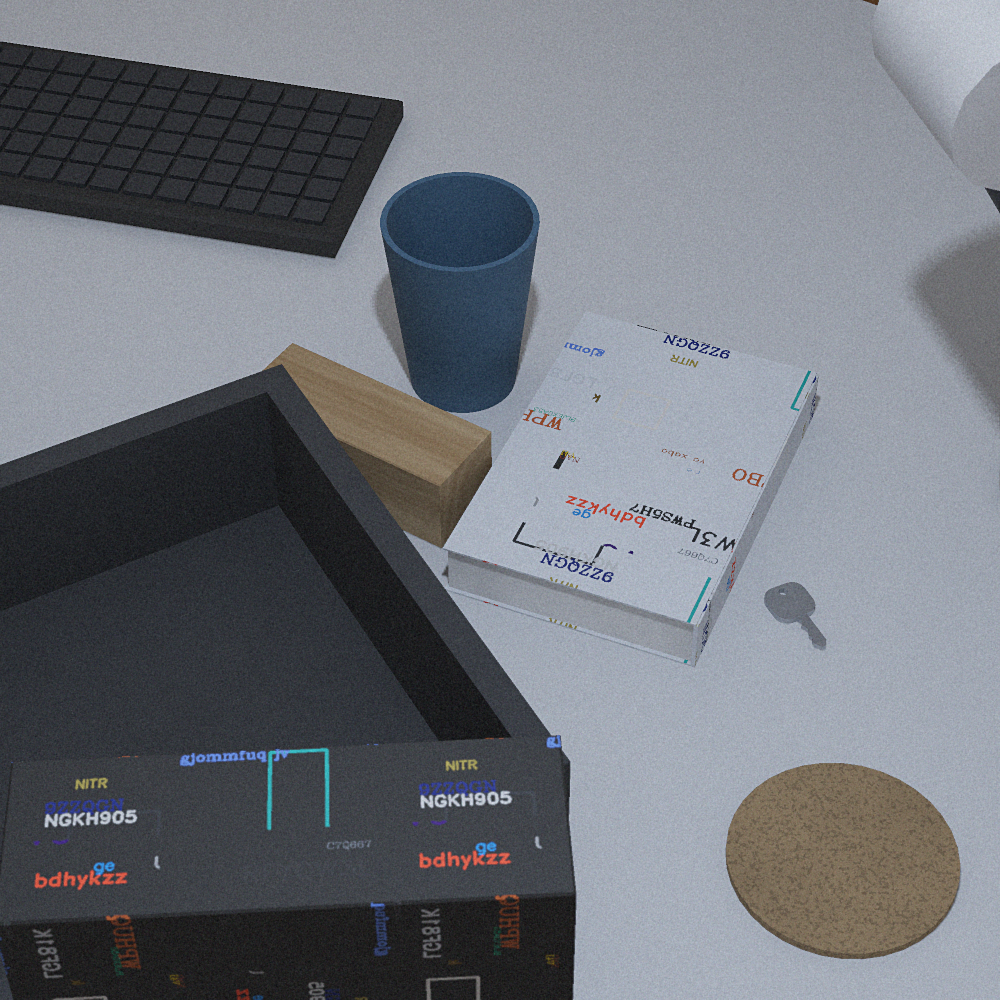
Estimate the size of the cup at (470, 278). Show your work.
True span ~ 11.5 cm
Edges: (449, 172), (496, 404)
Span in the image = sqrt((496 - 449)**2 + (404 - 172)**2) = 237 px
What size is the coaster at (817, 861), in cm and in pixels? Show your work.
True span ~ 9.4 cm
Edges: (726, 861), (959, 861)
Span in the image = 959 - 726 = 233 px
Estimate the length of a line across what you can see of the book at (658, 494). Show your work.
True span ~ 12.4 cm
Edges: (515, 427), (754, 539)
Span in the image = sqrt((754 - 515)**2 + (539 - 427)**2) = 264 px
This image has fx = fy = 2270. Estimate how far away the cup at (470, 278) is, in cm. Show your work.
Depth = focal length * true span / span in the image = 2270 * 11.5 / 237 = 110.1 cm
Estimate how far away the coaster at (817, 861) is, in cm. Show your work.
Depth = focal length * true span / span in the image = 2270 * 9.4 / 233 = 91.6 cm
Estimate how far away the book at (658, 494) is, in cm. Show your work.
Depth = focal length * true span / span in the image = 2270 * 12.4 / 264 = 106.6 cm
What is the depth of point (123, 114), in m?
1.260
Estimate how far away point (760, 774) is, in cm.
95.5
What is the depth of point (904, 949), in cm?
89.4
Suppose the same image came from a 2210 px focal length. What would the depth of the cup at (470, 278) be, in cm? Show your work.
Depth = focal length * true span / span in the image = 2210 * 11.5 / 237 = 107.2 cm
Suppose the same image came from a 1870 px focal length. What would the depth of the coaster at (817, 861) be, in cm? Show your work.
Depth = focal length * true span / span in the image = 1870 * 9.4 / 233 = 75.4 cm
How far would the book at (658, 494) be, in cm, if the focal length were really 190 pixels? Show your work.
Depth = focal length * true span / span in the image = 190 * 12.4 / 264 = 8.9 cm
